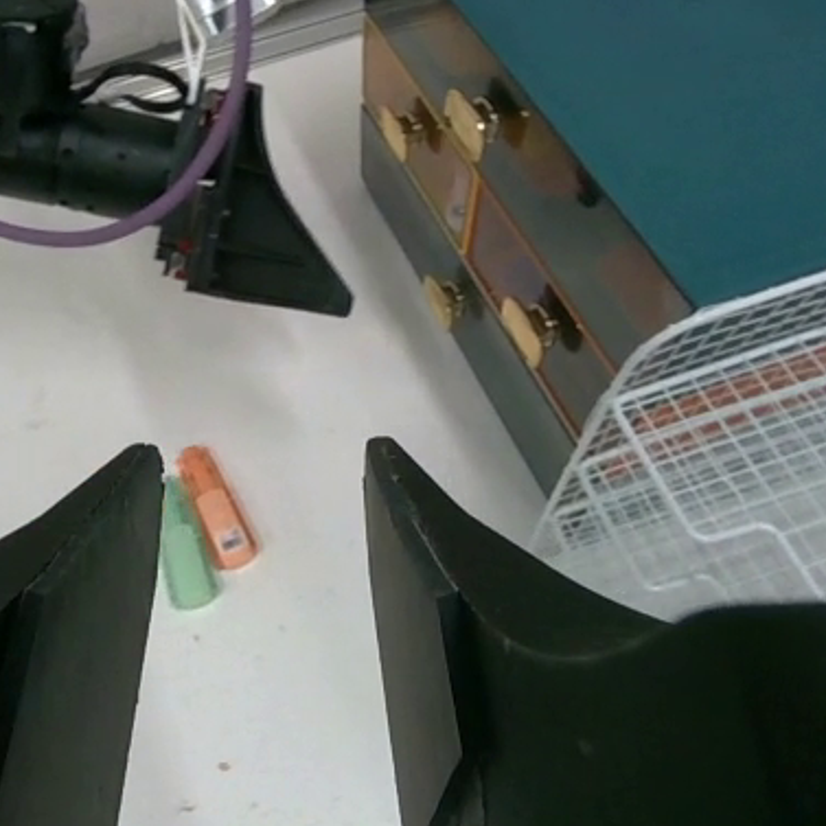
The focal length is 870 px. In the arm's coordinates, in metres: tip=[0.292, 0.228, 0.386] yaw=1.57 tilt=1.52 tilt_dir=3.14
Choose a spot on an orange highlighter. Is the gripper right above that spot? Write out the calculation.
Orange highlighter: at (220, 509)
Where the gripper would land: (299, 815)
Error right in the image ≈ -0.045 m
Error up in the image ≈ 0.164 m
Image right, in the arm's axes = (cos(yaw), sin(yaw)) = (cos(1.57), sin(1.57)) = (0.001, 1.000)
Image up, in the arm's axes = (-sin(yaw), cos(yaw)) = (-1.000, 0.001)
Move = error right × image right + error up × image up = -0.045 × (0.001, 1.000) + 0.164 × (-1.000, 0.001) = (-0.164, -0.045) m
New position = tip + move = (0.292, 0.228) + (-0.164, -0.045) = (0.128, 0.183) m
Length of the move = √((-0.164)² + (-0.045)²) = 0.170 m
Lined up (within 0.02 m)? 0.170 ≥ 0.02, so no
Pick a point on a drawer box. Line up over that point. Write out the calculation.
Drawer box: at (684, 14)
Where the gripper would land: (299, 815)
Error right in the image ≈ 0.200 m
Error up in the image ≈ 0.313 m
Image right, in the arm's axes = (cos(yaw), sin(yaw)) = (cos(1.57), sin(1.57)) = (0.001, 1.000)
Image up, in the arm's axes = (-sin(yaw), cos(yaw)) = (-1.000, 0.001)
Move = error right × image right + error up × image up = 0.200 × (0.001, 1.000) + 0.313 × (-1.000, 0.001) = (-0.313, 0.200) m
New position = tip + move = (0.292, 0.228) + (-0.313, 0.200) = (-0.021, 0.428) m
Length of the move = √((-0.313)² + 0.200²) = 0.371 m
Lined up already (within 0.02 m)? 0.371 ≥ 0.02, so no
